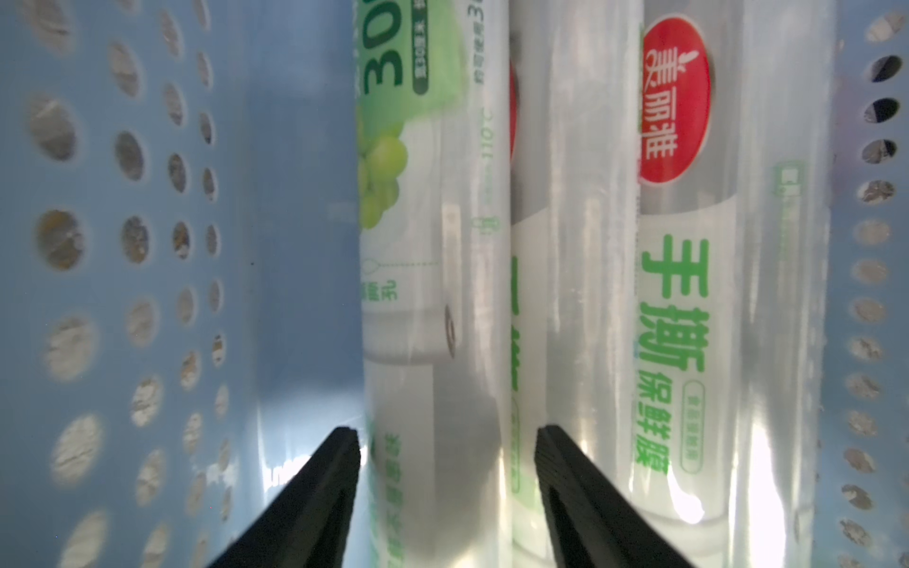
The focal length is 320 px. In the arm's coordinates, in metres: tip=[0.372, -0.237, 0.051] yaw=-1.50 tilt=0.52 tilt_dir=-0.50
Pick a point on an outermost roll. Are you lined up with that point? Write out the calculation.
Outermost roll: at (432, 295)
Spot straight below the gripper: (448, 448)
Gap right in the image: about -0.006 m
Gap up in the image: about 0.045 m
Image right, in the arm's axes = (cos(yaw), sin(yaw)) = (cos(-1.50), sin(-1.50)) = (0.071, -0.997)
Image up, in the arm's axes = (-sin(yaw), cos(yaw)) = (0.997, 0.071)
Move = gap right * image right + gap up * image up = -0.006 * (0.071, -0.997) + 0.045 * (0.997, 0.071) = (0.044, 0.009) m
New position = tip + move = (0.372, -0.237) + (0.044, 0.009) = (0.416, -0.228) m
Length of the move = sqrt(0.044^2 + 0.009^2) = 0.045 m
Lined up (within 0.02 m)? 0.045 >= 0.02, so no
